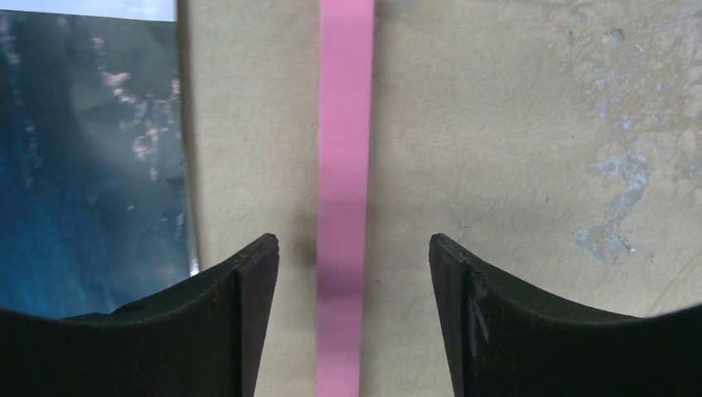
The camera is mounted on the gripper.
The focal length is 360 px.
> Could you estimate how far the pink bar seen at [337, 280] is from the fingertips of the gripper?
0.020 metres in a straight line.
